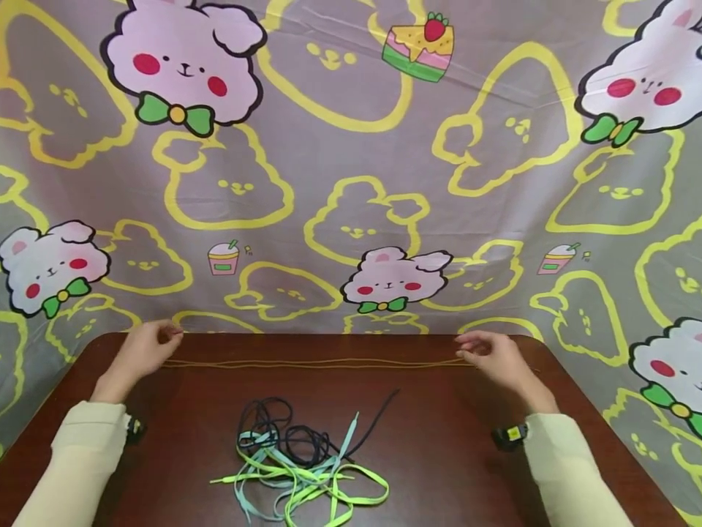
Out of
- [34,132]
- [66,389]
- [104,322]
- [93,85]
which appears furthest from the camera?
[104,322]

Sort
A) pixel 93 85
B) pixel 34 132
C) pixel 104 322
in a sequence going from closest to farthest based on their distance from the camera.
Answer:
1. pixel 93 85
2. pixel 34 132
3. pixel 104 322

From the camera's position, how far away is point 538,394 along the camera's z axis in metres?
0.524

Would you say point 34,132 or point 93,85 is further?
point 34,132

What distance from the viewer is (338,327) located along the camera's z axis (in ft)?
2.512

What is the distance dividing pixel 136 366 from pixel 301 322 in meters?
0.344

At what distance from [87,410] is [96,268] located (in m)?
0.320

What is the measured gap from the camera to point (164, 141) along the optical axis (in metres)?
0.462

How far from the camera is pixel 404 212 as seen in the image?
0.553 m

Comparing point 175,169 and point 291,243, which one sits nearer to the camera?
point 175,169

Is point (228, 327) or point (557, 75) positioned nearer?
point (557, 75)

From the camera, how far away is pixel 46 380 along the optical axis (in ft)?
1.847

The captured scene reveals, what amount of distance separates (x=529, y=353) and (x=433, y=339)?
195mm

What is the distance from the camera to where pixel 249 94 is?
419 millimetres

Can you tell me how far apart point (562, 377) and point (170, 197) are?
0.805 m

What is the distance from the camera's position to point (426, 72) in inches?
17.30

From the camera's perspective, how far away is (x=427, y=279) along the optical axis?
2.154 feet

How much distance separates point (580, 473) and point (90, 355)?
2.750ft

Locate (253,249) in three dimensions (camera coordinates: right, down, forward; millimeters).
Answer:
(-177, -28, 604)

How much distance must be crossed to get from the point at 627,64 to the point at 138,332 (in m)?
0.794

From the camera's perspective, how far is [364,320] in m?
0.749

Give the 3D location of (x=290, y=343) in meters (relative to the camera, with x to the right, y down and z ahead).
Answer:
(-0.139, 0.202, 0.769)

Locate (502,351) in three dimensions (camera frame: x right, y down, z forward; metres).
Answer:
(0.235, 0.154, 0.571)
